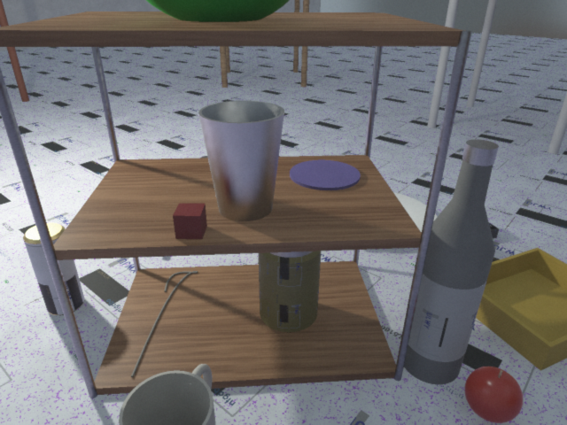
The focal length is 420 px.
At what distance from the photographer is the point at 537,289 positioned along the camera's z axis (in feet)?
2.267

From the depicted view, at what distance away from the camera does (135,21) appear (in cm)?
39.7

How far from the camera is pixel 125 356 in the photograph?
54.9 cm

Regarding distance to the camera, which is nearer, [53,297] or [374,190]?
[374,190]

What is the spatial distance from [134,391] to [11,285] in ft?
1.368

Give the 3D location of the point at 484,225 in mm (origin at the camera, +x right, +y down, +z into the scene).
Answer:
(209, 13, 439)

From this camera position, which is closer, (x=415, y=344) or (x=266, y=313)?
(x=415, y=344)

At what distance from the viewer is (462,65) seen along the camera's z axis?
351 mm

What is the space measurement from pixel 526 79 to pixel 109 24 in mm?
2440

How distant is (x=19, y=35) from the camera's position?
32.0 centimetres

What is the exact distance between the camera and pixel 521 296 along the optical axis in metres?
0.675

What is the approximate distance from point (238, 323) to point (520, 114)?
152.2cm

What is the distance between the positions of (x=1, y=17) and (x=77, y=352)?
5.457ft

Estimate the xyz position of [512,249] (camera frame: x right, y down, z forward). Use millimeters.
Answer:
(434, 70, 800)

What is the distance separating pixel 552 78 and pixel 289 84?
4.722ft

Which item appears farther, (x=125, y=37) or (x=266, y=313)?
(x=266, y=313)

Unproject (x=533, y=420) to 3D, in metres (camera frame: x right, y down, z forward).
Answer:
(0.288, 0.239, 0.486)

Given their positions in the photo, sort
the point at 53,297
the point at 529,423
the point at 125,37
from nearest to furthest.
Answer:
the point at 125,37 → the point at 529,423 → the point at 53,297

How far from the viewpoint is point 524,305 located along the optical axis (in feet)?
2.147

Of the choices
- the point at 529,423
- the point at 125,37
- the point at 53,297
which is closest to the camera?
the point at 125,37

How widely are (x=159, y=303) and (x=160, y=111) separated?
116.8 centimetres

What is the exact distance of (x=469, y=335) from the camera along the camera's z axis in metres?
0.501

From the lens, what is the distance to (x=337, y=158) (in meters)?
0.632
